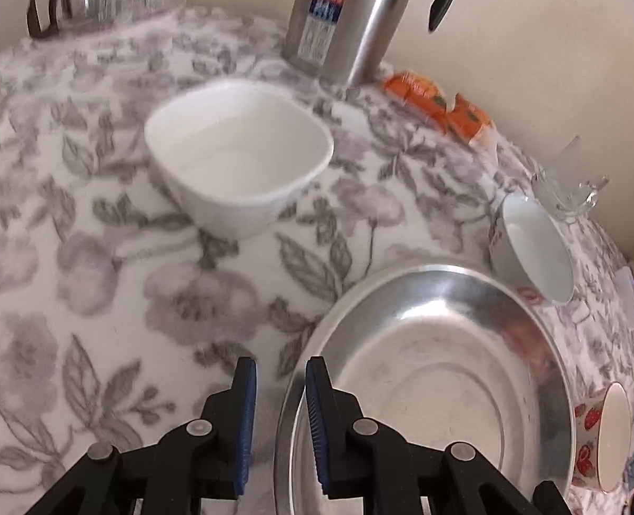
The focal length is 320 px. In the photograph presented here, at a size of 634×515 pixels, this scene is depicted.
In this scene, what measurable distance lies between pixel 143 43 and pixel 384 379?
474 mm

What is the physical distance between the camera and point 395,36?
1.395 ft

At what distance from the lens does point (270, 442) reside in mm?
162

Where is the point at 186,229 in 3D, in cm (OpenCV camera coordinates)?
(-8.9, -2.0, 21.0)

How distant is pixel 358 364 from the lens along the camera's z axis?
17.9 cm

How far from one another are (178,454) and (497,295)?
21.5 centimetres

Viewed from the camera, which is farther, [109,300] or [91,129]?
[91,129]

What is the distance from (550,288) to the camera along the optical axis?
10.02 inches

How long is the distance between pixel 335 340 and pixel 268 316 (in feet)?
0.188

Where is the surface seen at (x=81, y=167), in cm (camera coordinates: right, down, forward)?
(-18.9, -8.0, 20.7)

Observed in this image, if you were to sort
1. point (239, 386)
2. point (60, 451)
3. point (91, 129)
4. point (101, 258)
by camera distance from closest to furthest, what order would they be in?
point (239, 386) → point (60, 451) → point (101, 258) → point (91, 129)

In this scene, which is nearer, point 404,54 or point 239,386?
point 239,386

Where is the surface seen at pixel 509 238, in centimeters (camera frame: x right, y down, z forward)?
(15.6, -1.8, 22.9)

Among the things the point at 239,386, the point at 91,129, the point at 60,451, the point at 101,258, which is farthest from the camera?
the point at 91,129

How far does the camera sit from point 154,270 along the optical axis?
18.9 cm

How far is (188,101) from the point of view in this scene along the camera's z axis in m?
0.193

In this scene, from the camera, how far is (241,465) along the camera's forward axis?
64 millimetres

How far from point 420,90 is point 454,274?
10.31 inches

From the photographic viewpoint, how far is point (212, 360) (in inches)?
6.91

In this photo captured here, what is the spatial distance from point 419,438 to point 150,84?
0.395 m

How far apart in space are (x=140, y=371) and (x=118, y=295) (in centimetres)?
5.1

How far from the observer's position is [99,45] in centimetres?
30.2

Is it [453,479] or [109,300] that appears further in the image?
[109,300]
